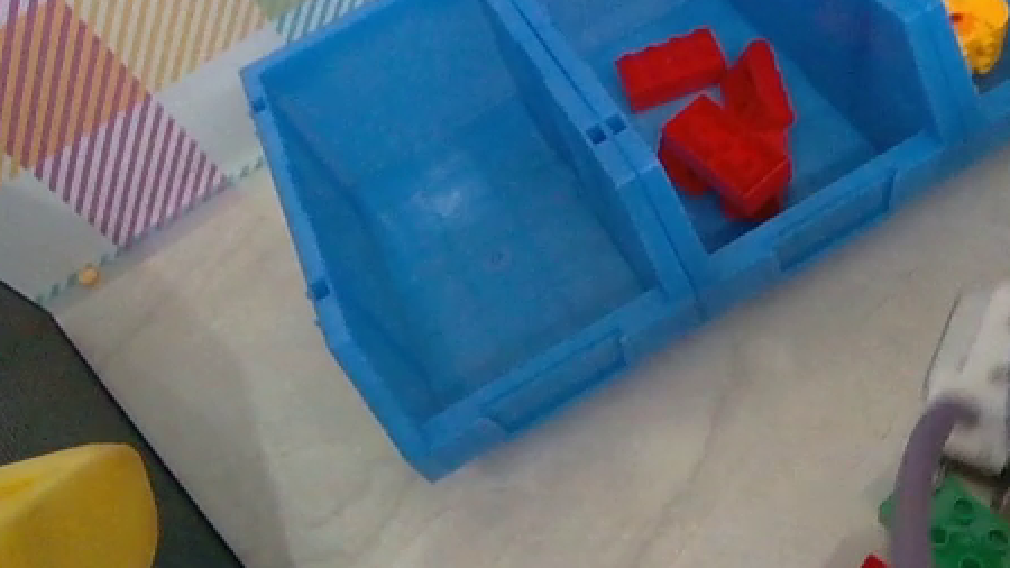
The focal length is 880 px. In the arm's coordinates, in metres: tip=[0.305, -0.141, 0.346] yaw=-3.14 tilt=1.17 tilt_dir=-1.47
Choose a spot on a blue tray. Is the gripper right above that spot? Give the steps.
Blue tray: pixel (501, 250)
Going straight down, the gripper lands: below the picture
Gap right in the picture ≈ -0.126 m
Gap up in the picture ≈ 0.260 m
Picture right, in the arm's axes = (cos(yaw), sin(yaw)) = (cos(-3.14), sin(-3.14)) = (-1.000, -0.002)
Picture up, in the arm's axes = (-sin(yaw), cos(yaw)) = (0.002, -1.000)
Move = gap right × picture right + gap up × picture up = -0.126 × (-1.000, -0.002) + 0.260 × (0.002, -1.000) = (0.127, -0.260) m
Goal = tip + move = (0.305, -0.141) + (0.127, -0.260) = (0.432, -0.401) m
Distance to move = √(0.127² + (-0.260)²) = 0.289 m
Lined up (within 0.02 m)? 0.289 ≥ 0.02, so no
